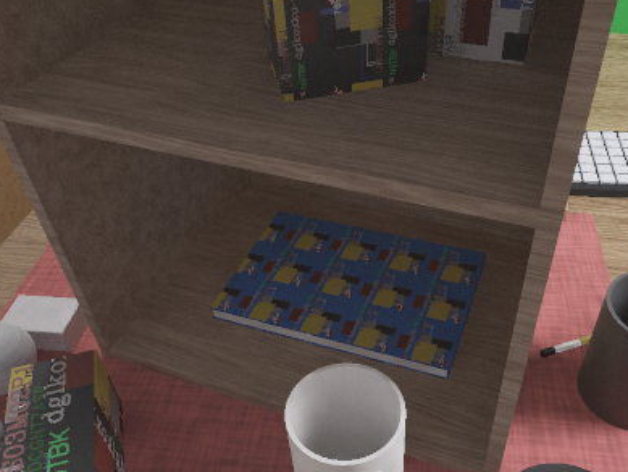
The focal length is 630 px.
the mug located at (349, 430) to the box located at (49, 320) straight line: 0.311 meters
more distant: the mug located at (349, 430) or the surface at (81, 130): the mug located at (349, 430)
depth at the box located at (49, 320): 0.597 meters
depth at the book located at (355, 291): 0.600 meters
